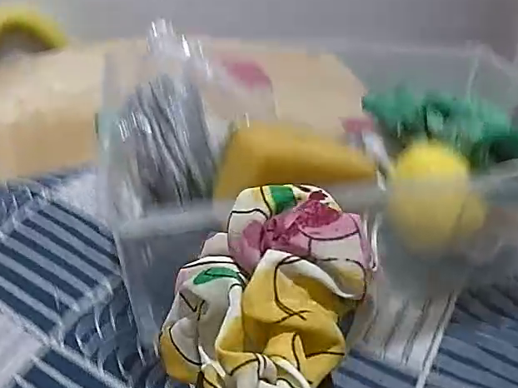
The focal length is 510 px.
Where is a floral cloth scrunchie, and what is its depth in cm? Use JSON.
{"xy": [267, 320], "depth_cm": 10.3}
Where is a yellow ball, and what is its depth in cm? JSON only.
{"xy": [434, 196], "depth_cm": 18.7}
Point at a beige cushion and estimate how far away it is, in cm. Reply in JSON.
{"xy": [51, 96], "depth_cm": 54.9}
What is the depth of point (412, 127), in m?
0.252
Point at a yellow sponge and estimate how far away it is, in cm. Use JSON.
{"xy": [292, 162], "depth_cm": 19.4}
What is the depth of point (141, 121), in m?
0.210
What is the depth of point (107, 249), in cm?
24.9
